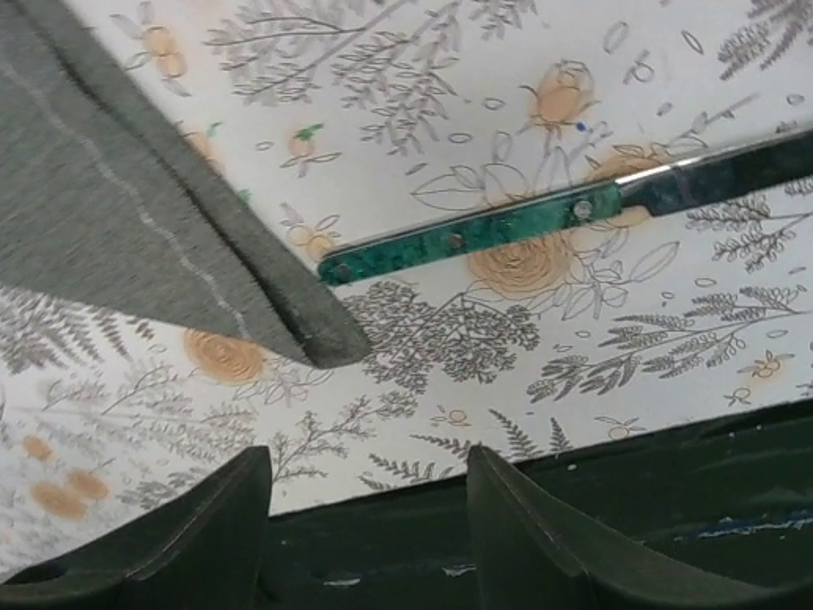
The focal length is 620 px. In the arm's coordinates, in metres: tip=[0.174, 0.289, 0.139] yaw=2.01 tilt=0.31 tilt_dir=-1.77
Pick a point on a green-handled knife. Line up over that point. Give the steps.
Green-handled knife: pixel (738, 172)
Spot straight below the gripper: (445, 254)
Gap right in the picture ≈ 0.091 m
Gap up in the picture ≈ 0.037 m
Picture right, in the arm's axes = (cos(yaw), sin(yaw)) = (cos(2.01), sin(2.01)) = (-0.425, 0.905)
Picture up, in the arm's axes = (-sin(yaw), cos(yaw)) = (-0.905, -0.425)
Move = gap right × picture right + gap up × picture up = 0.091 × (-0.425, 0.905) + 0.037 × (-0.905, -0.425) = (-0.072, 0.067) m
New position = tip + move = (0.174, 0.289) + (-0.072, 0.067) = (0.102, 0.356) m
Distance to move = √((-0.072)² + 0.067²) = 0.098 m
Already lined up (within 0.02 m)? 0.098 ≥ 0.02, so no
